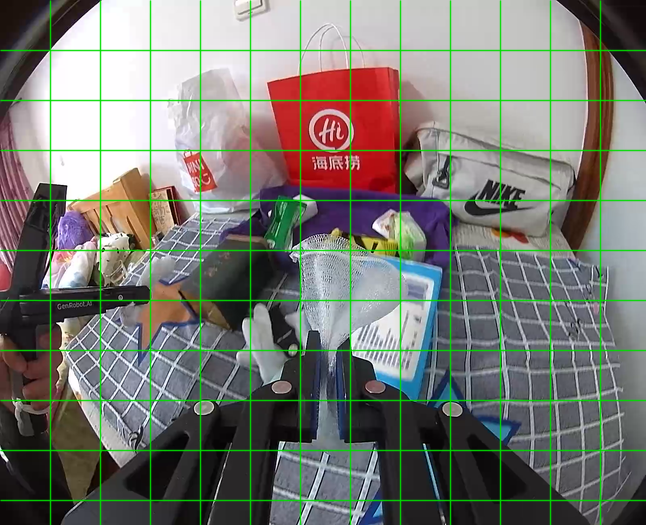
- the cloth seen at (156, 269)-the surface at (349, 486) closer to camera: the surface at (349, 486)
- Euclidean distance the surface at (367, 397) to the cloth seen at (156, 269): 23.9cm
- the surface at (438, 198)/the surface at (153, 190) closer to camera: the surface at (438, 198)
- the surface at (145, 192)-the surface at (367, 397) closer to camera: the surface at (367, 397)
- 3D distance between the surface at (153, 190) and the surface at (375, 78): 93.6cm
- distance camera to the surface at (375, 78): 31.2cm
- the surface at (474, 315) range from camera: 27.1cm
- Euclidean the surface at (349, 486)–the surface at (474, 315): 24.0cm
